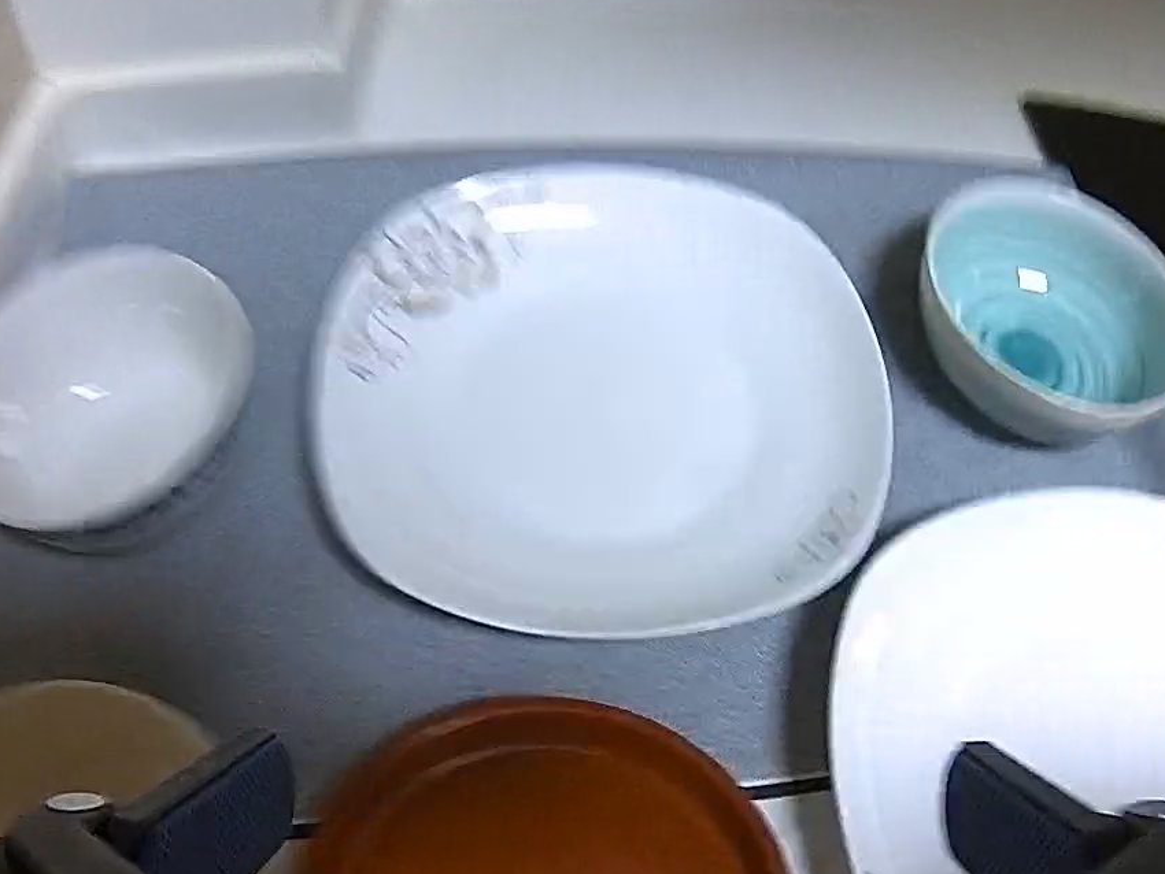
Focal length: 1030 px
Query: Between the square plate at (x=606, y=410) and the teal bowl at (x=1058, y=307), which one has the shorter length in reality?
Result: teal bowl
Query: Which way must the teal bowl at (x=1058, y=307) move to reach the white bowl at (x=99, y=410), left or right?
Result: left
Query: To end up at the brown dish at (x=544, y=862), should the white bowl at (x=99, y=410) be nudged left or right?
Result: right
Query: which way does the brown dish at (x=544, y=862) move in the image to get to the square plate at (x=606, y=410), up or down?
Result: up
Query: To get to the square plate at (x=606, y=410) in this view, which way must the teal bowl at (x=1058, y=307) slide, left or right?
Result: left
